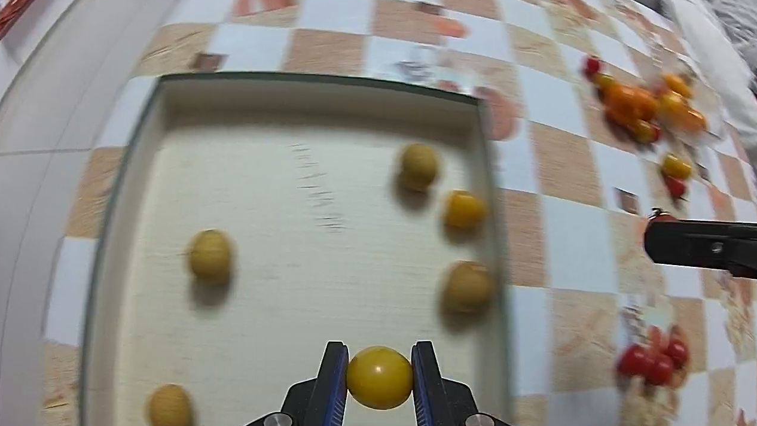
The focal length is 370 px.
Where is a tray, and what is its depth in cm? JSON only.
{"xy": [281, 88], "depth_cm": 20.2}
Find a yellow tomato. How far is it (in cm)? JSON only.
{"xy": [379, 378], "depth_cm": 10.3}
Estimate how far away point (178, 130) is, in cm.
20.7
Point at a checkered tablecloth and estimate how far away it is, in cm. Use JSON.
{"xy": [352, 23], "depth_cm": 26.5}
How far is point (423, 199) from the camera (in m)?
0.22
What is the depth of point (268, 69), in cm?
23.7
